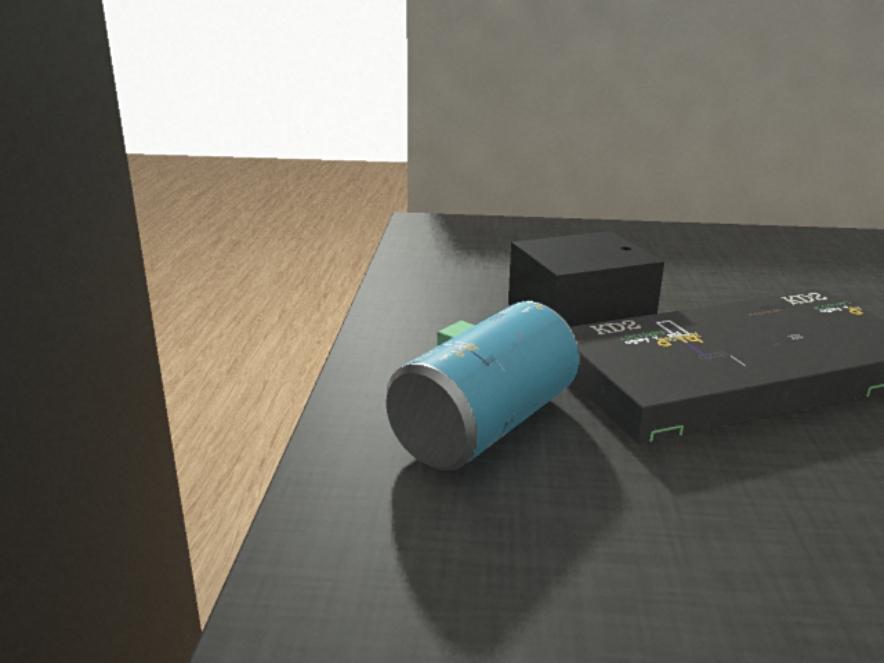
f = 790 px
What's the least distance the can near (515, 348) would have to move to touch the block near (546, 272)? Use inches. about 2.8 inches
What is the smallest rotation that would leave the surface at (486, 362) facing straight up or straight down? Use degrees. about 30°
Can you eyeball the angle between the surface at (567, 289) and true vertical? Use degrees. about 0°
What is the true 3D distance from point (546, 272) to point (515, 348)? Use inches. about 6.0 inches
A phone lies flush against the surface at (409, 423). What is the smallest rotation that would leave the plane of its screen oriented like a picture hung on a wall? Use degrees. about 0°
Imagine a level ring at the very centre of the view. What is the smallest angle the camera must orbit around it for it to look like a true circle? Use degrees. about 65°
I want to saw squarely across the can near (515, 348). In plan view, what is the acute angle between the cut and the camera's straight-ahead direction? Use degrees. about 52°
